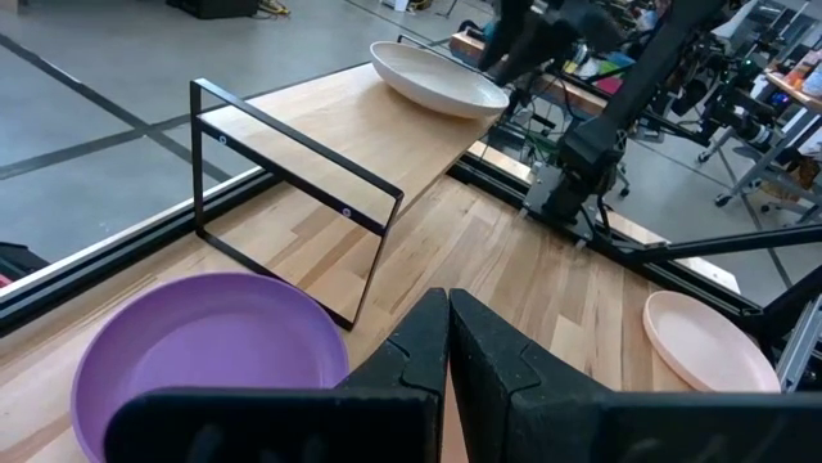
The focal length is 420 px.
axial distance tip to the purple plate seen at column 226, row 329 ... 22.6 cm
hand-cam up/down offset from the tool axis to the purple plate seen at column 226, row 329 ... Down 15.3 cm
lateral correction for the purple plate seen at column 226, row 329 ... Left
